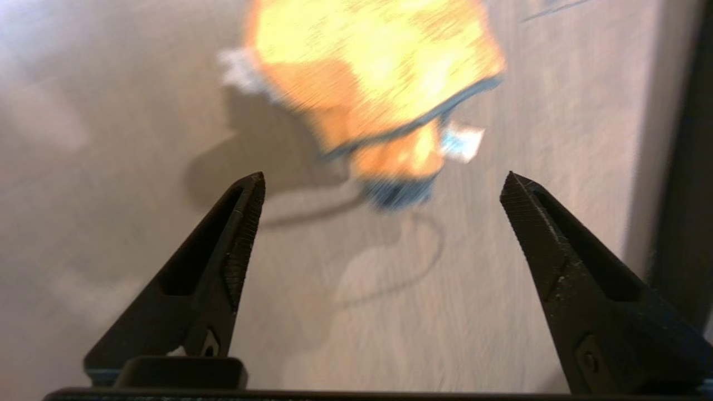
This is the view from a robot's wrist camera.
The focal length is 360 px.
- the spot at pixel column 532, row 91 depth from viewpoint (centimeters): 24.9
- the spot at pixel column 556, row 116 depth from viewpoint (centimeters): 26.3
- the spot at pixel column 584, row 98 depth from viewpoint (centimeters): 26.3
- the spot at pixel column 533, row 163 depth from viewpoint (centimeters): 27.4
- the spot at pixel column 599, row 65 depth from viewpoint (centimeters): 25.5
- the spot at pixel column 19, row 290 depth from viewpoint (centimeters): 21.5
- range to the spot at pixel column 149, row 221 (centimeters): 21.6
